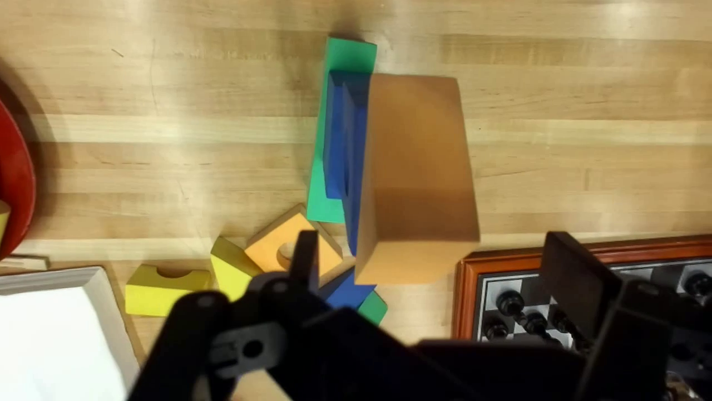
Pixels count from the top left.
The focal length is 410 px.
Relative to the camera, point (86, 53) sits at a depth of 35.5 cm.
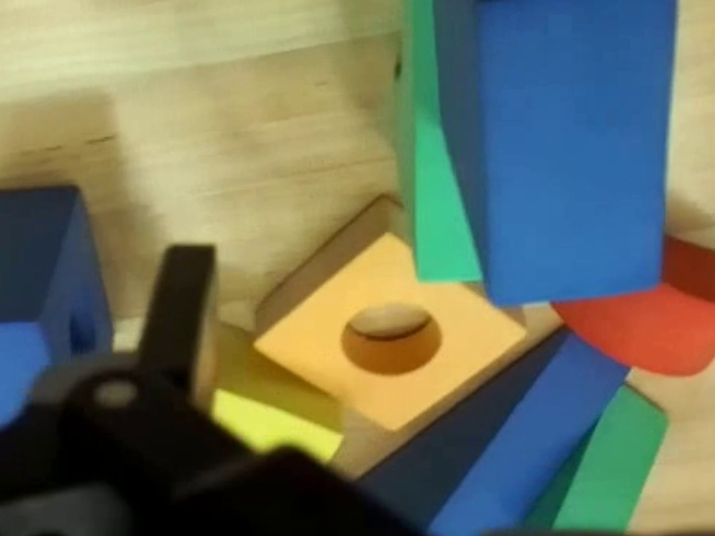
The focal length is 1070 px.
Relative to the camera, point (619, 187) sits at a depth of 21.2 cm.
